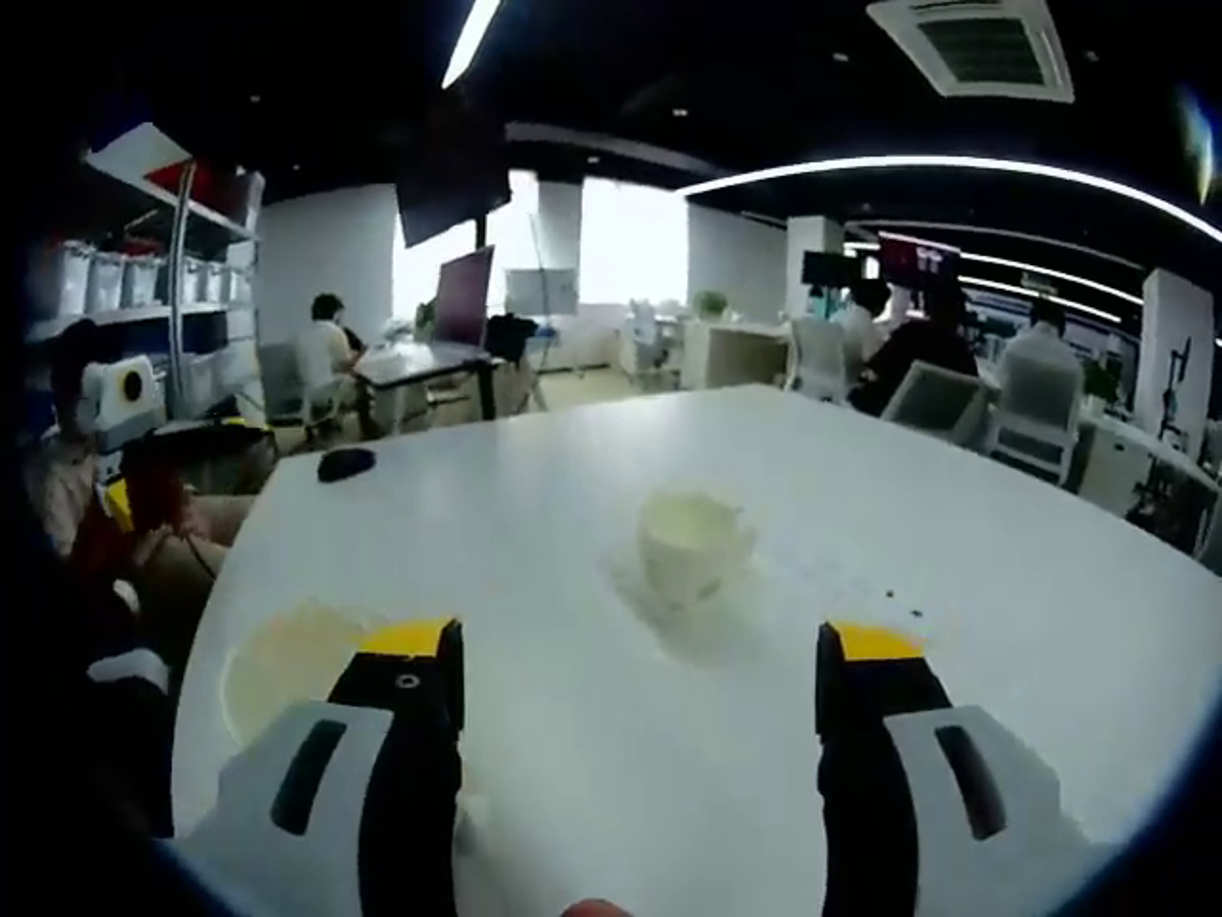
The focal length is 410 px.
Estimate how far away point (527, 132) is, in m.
3.139
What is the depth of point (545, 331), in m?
2.316
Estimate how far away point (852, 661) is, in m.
0.076
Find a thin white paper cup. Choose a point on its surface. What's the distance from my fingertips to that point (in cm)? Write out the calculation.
Where the fingertips would meet: pixel (668, 609), depth ≈ 12.8 cm
Thin white paper cup: pixel (692, 547), depth ≈ 26.6 cm
Forward = object depth - fingertip depth = 26.6 - 12.8 = 13.8 cm
Right of the fingertips ≈ 2.7 cm
Down from the fingertips ≈ 1.4 cm
Straight-line distance = sqrt(forward^2 + right^2 + down^2) = sqrt(13.8^2 + 2.7^2 + 1.4^2) = 14.1 cm
